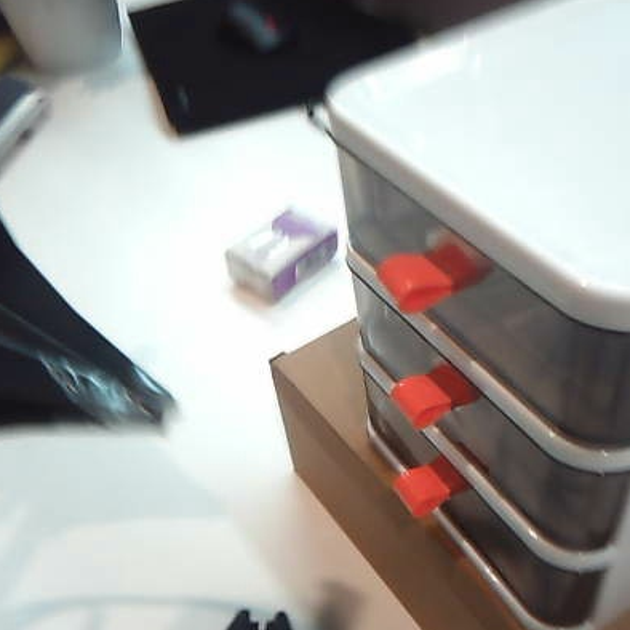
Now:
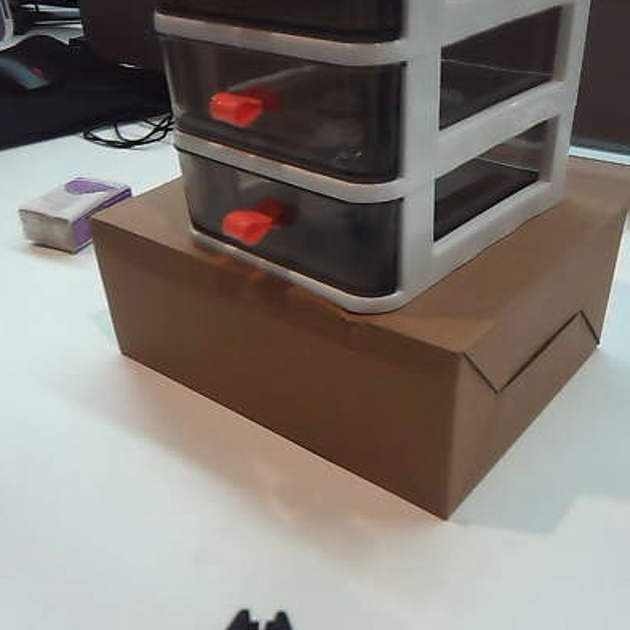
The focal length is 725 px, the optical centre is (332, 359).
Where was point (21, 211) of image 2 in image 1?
[228, 254]
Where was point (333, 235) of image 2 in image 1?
[514, 560]
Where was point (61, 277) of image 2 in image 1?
[256, 338]
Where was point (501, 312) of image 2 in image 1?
out of view
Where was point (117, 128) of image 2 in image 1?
hidden
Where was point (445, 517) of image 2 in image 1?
out of view
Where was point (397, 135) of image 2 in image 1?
[613, 520]
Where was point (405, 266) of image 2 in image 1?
[600, 607]
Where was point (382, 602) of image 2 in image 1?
out of view
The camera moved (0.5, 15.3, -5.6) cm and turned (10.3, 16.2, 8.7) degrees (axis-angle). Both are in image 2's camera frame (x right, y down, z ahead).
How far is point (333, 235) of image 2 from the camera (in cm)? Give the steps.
Match in image 1: (514, 560)
Lens distortion: small
Without the rotation = (514, 560) rotated by (-10.3, -16.2, -8.7) degrees = (349, 683)
Disparity in y = 683 - 235 = 448 px
Pixels from centre = 683 - 359 = 324 px
Depth = (focal length * move down - pixels from centre * move ahead) / disparity = (725 * 15.3 - 324 * (-5.6)) / 448 = (11092.5 - (-1814.4)) / 448 = 12906.9 / 448 = 28.8 cm
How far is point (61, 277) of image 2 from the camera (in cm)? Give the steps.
Match in image 1: (256, 338)
Lens distortion: small
Without the rotation = (256, 338) rotated by (-10.3, -16.2, -8.7) degrees = (42, 502)
Disparity in y = 502 - 277 = 225 px
Pixels from centre = 502 - 359 = 143 px
Depth = (focal length * move down - pixels from centre * move ahead) / disparity = (725 * 15.3 - 143 * (-5.6)) / 225 = (11092.5 - (-800.8)) / 225 = 11893.3 / 225 = 52.9 cm
